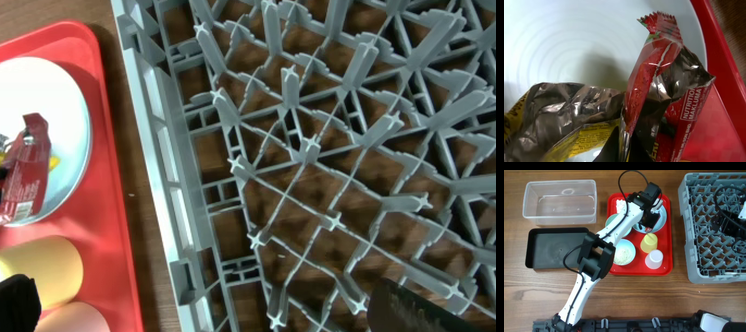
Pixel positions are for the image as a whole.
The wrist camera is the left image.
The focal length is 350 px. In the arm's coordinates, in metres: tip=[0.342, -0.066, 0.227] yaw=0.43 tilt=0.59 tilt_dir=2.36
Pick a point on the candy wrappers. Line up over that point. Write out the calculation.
Candy wrappers: pixel (22, 176)
Where the gripper would land: (258, 235)
Offset right in the image ~ -0.216 m
Offset up in the image ~ 0.050 m
Image right, in the arm's axes = (cos(yaw), sin(yaw)) = (cos(0.43), sin(0.43)) = (0.909, 0.417)
Image up, in the arm's axes = (-sin(yaw), cos(yaw)) = (-0.417, 0.909)
Move = offset right * image right + offset up * image up = -0.216 * (0.909, 0.417) + 0.050 * (-0.417, 0.909) = (-0.217, -0.045) m
Goal = tip + move = (0.342, -0.066) + (-0.217, -0.045) = (0.125, -0.111) m
Distance to move = sqrt((-0.217)**2 + (-0.045)**2) = 0.222 m
Lined up already (within 0.02 m)? 0.222 >= 0.02, so no
